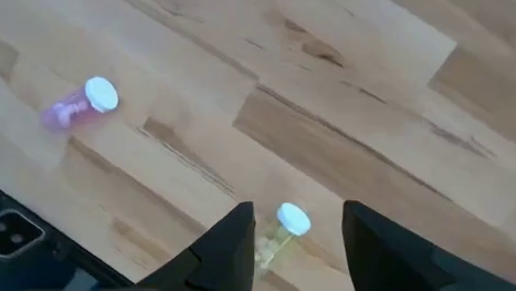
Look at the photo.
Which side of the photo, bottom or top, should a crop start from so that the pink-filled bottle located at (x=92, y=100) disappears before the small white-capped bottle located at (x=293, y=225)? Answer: top
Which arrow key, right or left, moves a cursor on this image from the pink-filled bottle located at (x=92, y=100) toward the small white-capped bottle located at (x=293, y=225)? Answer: right
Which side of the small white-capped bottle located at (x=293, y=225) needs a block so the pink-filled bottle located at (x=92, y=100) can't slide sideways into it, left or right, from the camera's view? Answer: left
